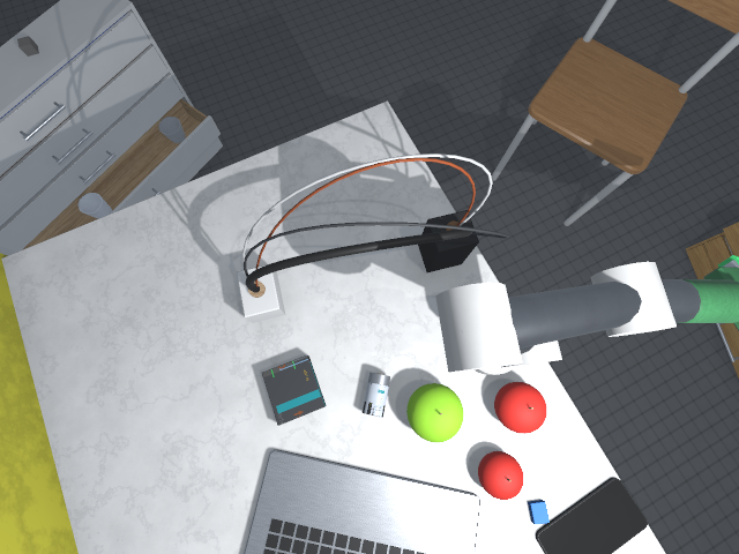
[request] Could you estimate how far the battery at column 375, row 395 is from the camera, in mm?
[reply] Roughly 582 millimeters.
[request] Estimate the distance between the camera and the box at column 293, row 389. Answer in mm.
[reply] It's roughly 588 millimeters from the lens.
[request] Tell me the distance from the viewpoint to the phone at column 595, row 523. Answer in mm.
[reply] Roughly 562 millimeters from the viewpoint.
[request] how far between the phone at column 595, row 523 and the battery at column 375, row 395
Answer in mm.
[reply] Just about 365 millimeters.
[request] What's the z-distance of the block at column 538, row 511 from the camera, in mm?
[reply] The camera is 561 millimeters from the block at column 538, row 511.
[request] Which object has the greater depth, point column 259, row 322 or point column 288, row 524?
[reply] Point column 259, row 322, I'd say.
